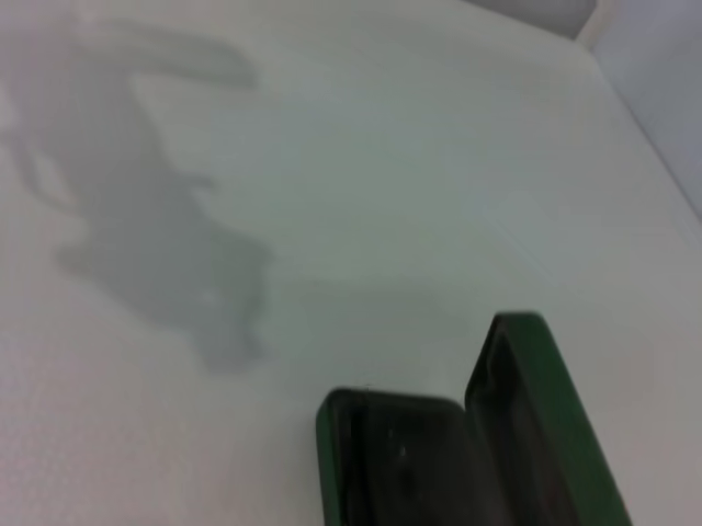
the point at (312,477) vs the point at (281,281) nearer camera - the point at (312,477)
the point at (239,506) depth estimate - 216 millimeters
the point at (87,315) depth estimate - 240 millimeters
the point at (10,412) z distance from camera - 208 millimeters
